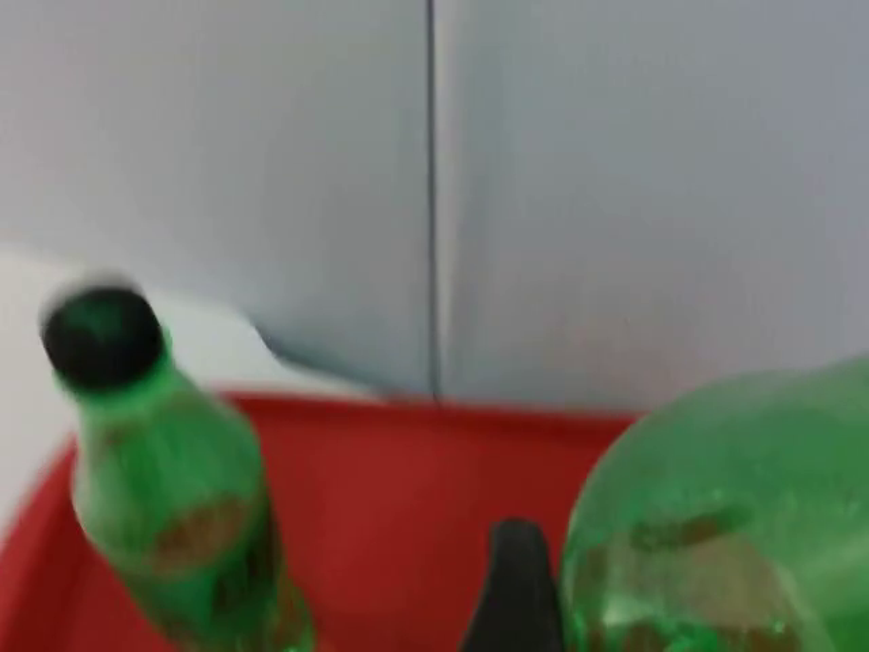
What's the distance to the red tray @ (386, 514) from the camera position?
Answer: About 460 millimetres
